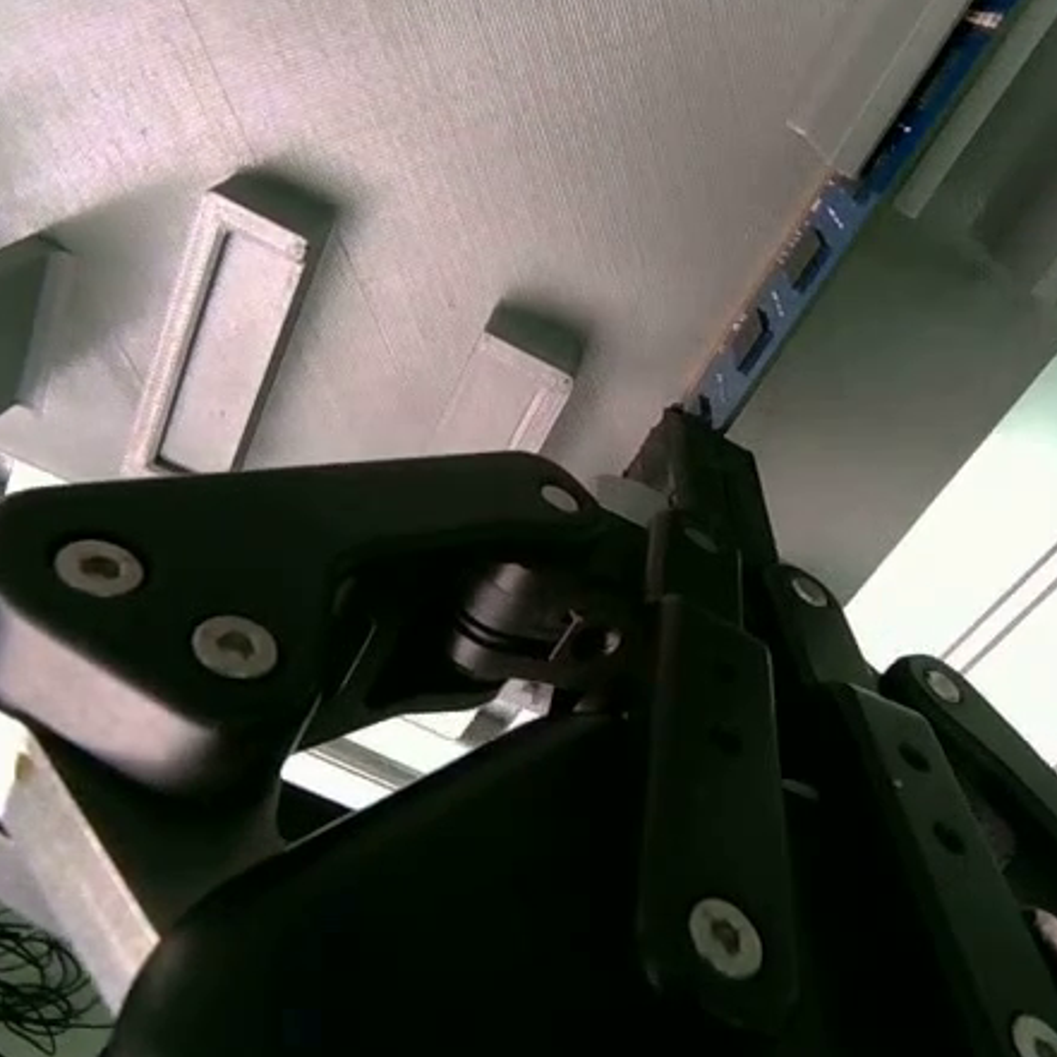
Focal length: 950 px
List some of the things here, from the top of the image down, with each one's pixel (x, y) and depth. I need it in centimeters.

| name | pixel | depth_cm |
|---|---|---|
| gray rectangular block | [243, 281] | 15.2 |
| gray rectangular block | [516, 382] | 16.0 |

